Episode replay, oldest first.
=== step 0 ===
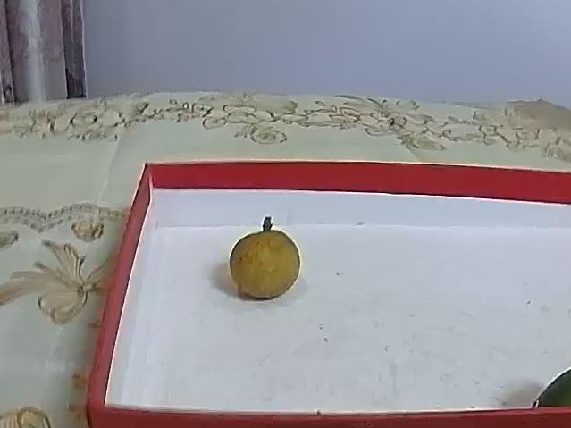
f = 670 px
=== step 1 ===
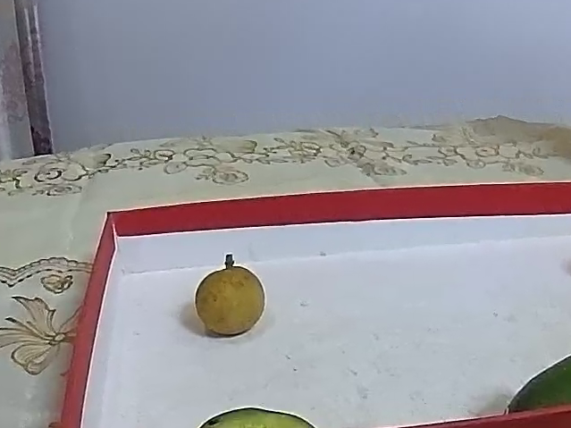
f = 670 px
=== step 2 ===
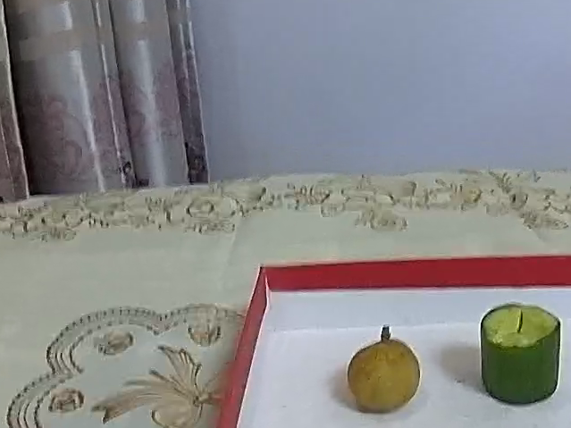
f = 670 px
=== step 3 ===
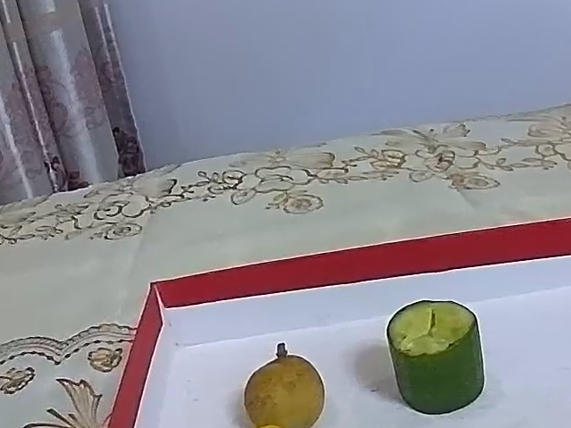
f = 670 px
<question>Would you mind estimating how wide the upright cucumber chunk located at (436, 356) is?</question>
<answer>approx. 3.3 centimetres</answer>
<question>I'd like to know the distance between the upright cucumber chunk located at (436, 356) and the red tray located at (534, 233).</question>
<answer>approx. 10.8 centimetres</answer>
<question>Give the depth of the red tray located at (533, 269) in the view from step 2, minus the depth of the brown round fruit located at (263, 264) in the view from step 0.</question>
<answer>4.5 centimetres</answer>
